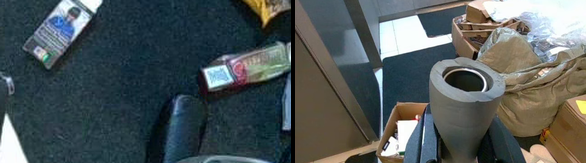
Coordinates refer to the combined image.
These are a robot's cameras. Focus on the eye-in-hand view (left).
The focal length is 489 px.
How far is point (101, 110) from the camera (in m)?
0.679
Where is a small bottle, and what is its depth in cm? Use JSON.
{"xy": [64, 22], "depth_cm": 65.9}
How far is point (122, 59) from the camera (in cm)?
68.3
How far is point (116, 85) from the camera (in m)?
0.681
